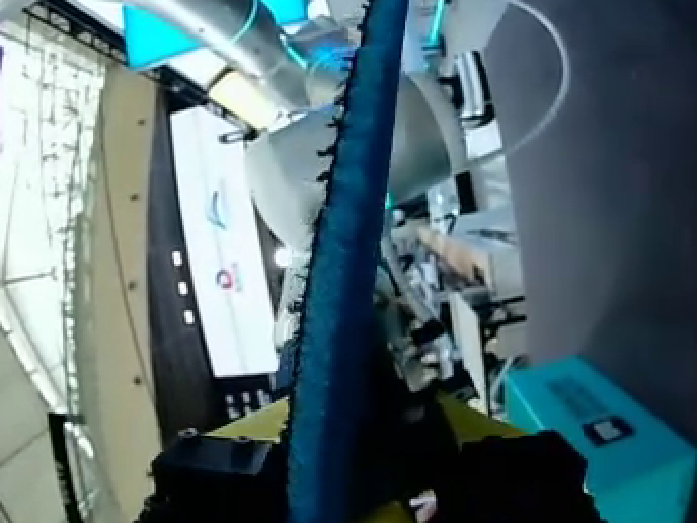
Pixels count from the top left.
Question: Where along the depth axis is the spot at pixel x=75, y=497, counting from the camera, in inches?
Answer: 169.1 inches

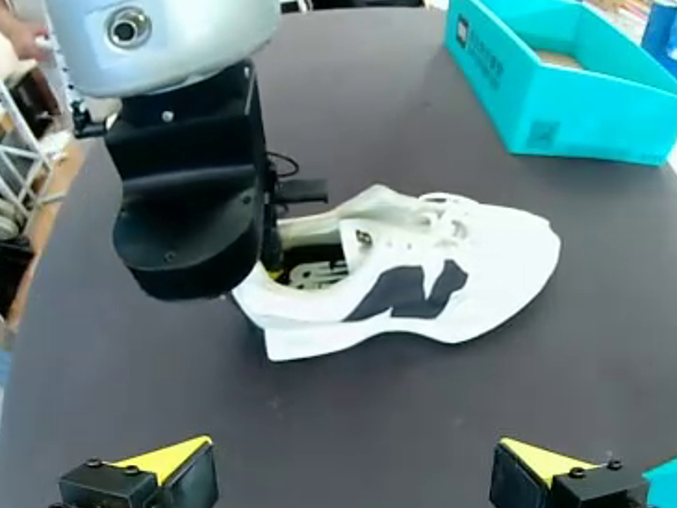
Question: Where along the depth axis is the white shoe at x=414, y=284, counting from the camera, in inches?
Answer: 11.0 inches

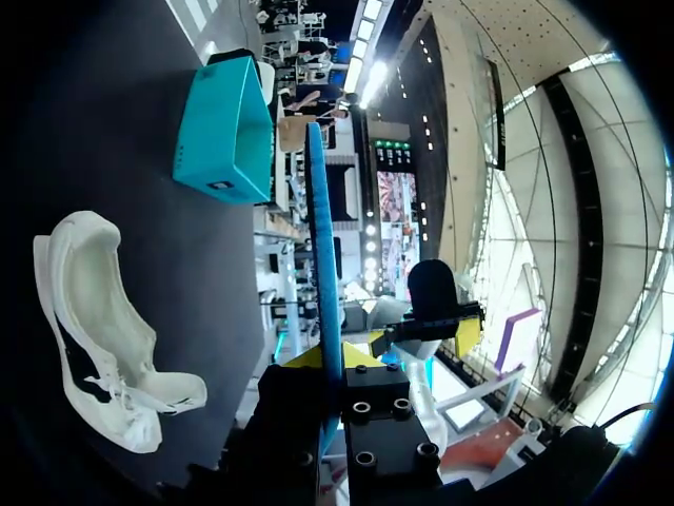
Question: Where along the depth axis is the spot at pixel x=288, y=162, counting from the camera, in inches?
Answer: 111.8 inches

